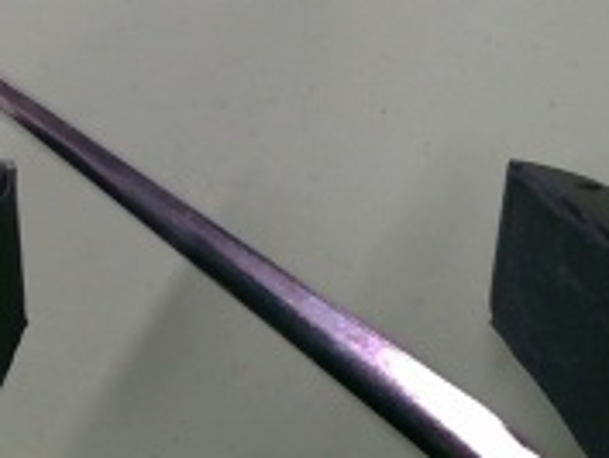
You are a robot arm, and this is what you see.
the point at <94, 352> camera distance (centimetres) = 12.8
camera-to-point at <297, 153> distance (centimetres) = 13.3
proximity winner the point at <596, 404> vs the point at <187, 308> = point at <596, 404>
